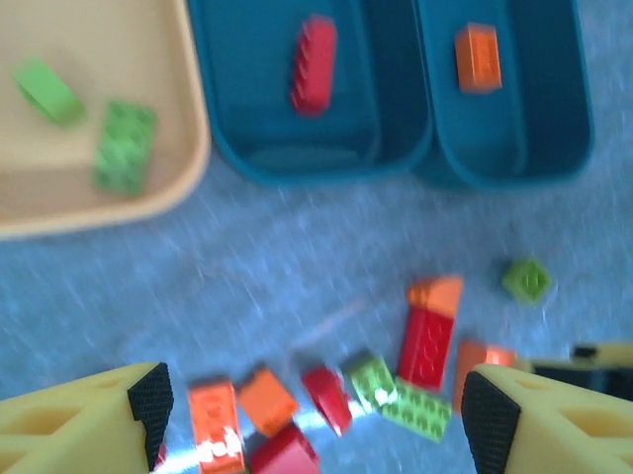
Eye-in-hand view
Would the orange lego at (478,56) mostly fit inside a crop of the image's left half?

No.

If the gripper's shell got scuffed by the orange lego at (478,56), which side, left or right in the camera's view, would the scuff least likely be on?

Left.

